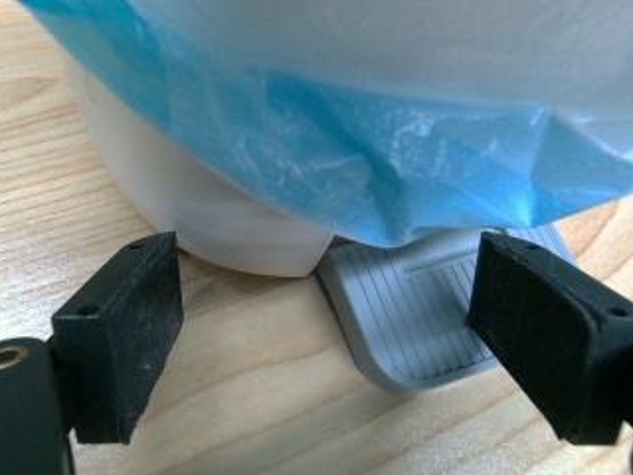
Looking through the camera, the spot at pixel [16, 278] is about 0.099 metres away.
Looking through the camera, the spot at pixel [206, 349] is about 0.101 metres away.
Looking through the camera, the spot at pixel [485, 400] is about 0.111 metres away.
Looking through the camera, the spot at pixel [440, 357] is about 0.093 metres away.
Looking through the camera, the spot at pixel [105, 408] is about 0.060 metres away.
Looking through the camera, the spot at pixel [444, 337] is about 0.095 metres away.
The z-distance from the camera to the spot at pixel [103, 248] is 0.108 metres.
Between the spot at pixel [440, 357] and the spot at pixel [105, 408], the distance is 0.066 metres.
